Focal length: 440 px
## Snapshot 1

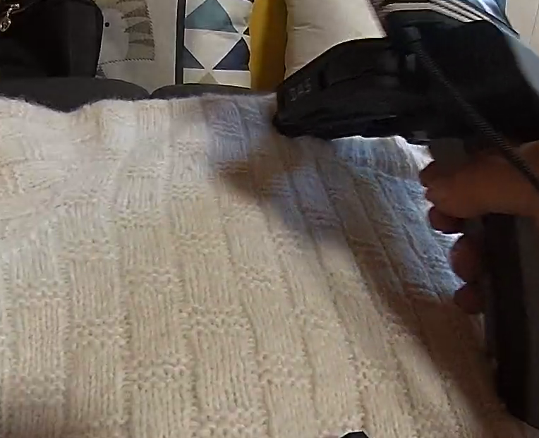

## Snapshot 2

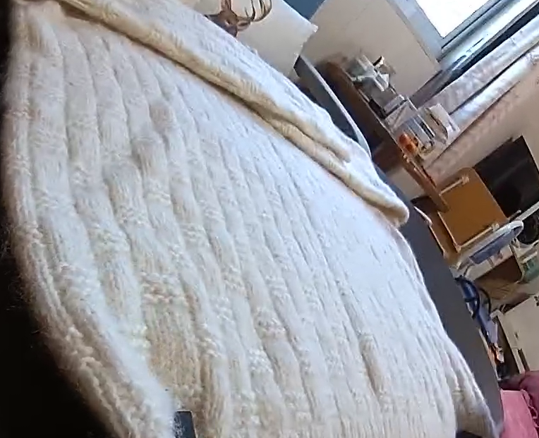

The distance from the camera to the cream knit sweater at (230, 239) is 19.6 centimetres.
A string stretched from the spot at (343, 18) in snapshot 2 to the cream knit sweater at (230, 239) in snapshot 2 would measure 160.3 centimetres.
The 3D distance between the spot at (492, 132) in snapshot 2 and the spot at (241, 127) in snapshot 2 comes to 198.0 centimetres.
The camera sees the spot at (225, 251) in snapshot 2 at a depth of 18.7 centimetres.
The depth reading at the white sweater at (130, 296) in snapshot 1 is 12.3 centimetres.
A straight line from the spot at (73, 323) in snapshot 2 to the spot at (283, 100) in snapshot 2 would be 36.9 centimetres long.
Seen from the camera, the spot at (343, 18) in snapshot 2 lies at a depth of 155.0 centimetres.
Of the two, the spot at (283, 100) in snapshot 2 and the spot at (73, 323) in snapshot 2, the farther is the spot at (283, 100) in snapshot 2.
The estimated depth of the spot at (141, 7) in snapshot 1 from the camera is 62.6 centimetres.
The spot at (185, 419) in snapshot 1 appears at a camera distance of 9.7 centimetres.
